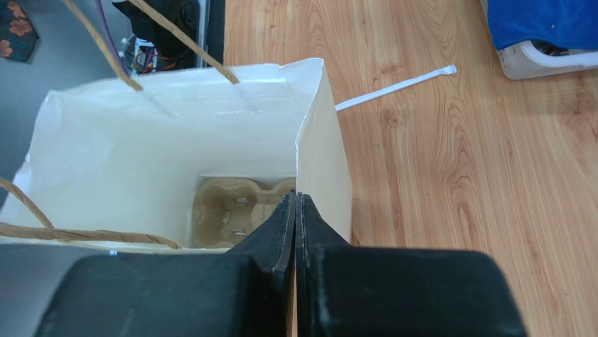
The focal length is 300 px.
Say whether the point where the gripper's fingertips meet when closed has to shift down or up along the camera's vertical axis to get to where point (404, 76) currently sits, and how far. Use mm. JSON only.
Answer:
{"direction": "up", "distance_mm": 165}

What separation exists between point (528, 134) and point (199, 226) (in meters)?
0.503

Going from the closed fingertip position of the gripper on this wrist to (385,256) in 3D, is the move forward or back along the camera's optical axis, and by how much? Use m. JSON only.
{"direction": "back", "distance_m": 0.115}

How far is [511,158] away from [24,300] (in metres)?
0.758

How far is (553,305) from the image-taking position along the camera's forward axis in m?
0.390

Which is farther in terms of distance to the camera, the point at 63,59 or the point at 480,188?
the point at 63,59

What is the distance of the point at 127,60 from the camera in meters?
0.538

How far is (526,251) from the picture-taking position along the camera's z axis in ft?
1.342

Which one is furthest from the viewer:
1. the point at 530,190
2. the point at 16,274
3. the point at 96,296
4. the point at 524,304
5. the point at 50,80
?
the point at 50,80

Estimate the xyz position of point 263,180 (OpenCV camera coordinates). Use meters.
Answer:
(-0.045, 0.019, 0.429)

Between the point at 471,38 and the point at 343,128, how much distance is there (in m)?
0.268

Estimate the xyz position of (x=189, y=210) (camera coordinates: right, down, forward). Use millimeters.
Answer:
(-146, 60, 418)

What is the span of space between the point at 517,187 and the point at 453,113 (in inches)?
5.51

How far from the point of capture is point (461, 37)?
0.500 metres

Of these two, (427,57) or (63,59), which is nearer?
(427,57)

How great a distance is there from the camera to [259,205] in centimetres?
42.6

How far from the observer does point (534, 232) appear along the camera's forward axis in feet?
1.358

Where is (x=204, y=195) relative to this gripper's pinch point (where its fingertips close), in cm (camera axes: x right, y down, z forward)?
(-12.5, 2.2, 26.8)

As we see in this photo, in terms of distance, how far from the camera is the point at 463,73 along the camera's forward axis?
48.4cm

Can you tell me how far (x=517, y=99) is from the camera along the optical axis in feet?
1.524

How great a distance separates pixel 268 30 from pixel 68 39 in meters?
0.386

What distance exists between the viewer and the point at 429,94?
0.480 m

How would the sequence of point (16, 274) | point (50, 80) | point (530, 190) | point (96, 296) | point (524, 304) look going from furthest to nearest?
point (50, 80), point (16, 274), point (530, 190), point (524, 304), point (96, 296)

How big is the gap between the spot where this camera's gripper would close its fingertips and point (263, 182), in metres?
0.288

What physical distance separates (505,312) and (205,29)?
61.8cm

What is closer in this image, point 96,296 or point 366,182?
point 96,296

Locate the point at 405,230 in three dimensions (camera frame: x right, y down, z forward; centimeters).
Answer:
(15.8, 9.0, 43.0)
